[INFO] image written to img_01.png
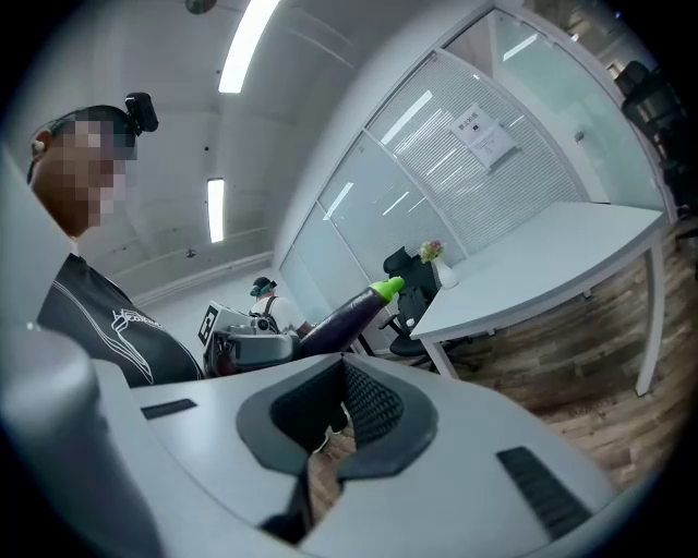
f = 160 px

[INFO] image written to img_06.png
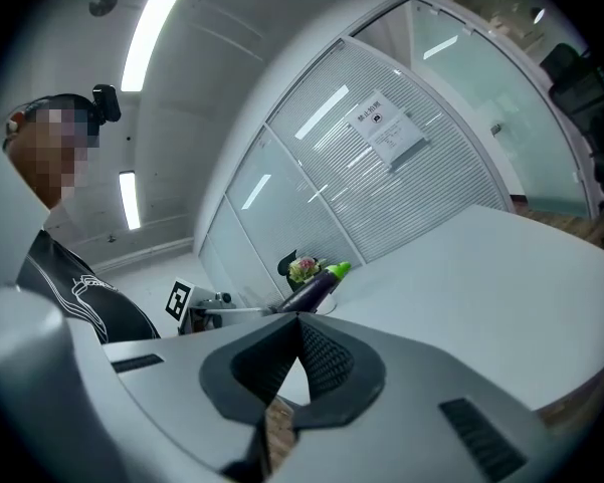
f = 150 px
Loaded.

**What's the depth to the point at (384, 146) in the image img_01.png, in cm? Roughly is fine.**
138 cm

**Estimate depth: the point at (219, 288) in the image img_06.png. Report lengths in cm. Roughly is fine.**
303 cm

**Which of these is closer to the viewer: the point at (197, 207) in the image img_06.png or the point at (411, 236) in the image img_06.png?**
the point at (411, 236) in the image img_06.png

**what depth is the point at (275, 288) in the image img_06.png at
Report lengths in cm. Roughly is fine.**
189 cm

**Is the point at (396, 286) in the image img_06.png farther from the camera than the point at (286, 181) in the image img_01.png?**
no

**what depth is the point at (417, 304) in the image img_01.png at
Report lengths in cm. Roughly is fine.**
139 cm

